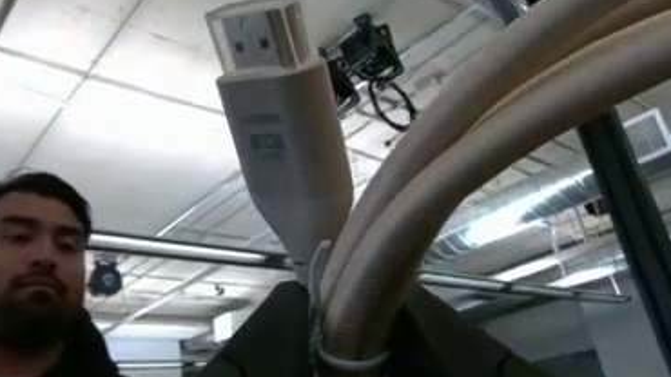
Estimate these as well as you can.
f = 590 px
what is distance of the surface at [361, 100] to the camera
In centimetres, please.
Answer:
Estimated at 303.3 cm.
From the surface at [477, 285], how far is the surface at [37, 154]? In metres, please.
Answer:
Just about 3.359 m.
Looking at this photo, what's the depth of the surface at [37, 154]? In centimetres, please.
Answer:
Somewhere near 319.0 cm.
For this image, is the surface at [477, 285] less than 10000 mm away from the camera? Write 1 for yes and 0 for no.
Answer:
1
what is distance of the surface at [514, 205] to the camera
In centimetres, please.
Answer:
It's roughly 417.2 cm from the lens.
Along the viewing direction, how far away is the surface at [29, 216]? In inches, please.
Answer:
The camera is 31.8 in from the surface at [29, 216].
